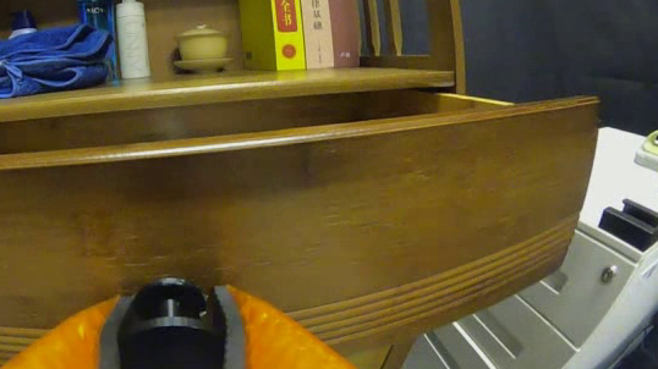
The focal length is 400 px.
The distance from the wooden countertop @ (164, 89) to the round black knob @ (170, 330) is 21.8cm.
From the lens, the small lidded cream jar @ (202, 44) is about 50.8cm away.
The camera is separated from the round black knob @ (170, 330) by 10.7cm.
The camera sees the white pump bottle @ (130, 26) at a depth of 48.5cm.
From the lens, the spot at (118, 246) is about 13.3cm away.
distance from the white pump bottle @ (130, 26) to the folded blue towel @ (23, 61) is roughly 24.3cm
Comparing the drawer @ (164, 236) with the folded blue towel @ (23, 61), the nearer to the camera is the drawer.
